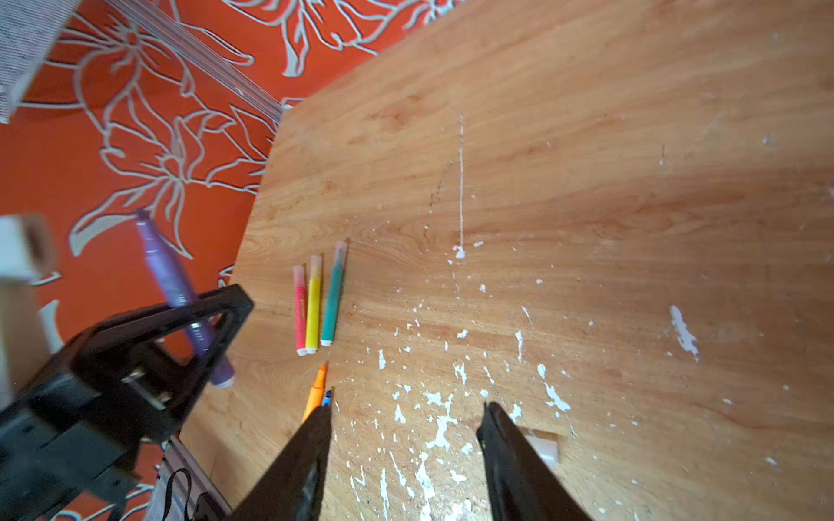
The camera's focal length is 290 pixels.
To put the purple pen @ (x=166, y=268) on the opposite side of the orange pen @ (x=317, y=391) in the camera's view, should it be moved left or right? right
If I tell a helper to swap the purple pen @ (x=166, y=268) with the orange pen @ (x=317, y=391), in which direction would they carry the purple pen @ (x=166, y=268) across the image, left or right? right
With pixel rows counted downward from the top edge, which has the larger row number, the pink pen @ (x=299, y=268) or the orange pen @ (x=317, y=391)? the orange pen
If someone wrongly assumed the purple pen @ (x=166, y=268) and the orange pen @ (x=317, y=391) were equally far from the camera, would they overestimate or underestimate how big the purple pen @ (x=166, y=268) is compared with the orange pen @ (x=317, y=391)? overestimate
